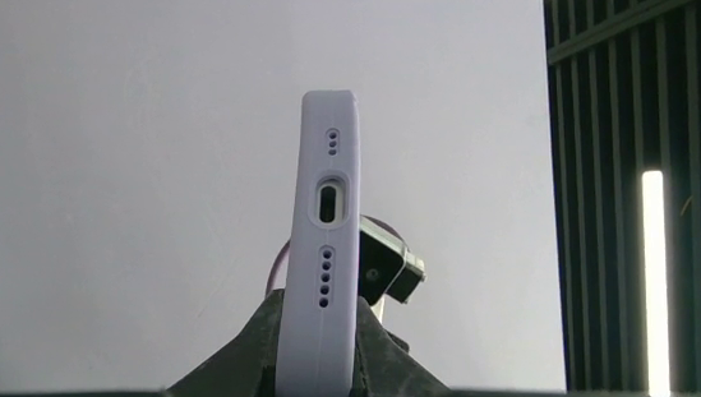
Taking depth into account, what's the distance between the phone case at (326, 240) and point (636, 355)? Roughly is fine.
2892mm
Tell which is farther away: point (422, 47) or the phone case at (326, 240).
Point (422, 47)
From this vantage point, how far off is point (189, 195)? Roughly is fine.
852mm
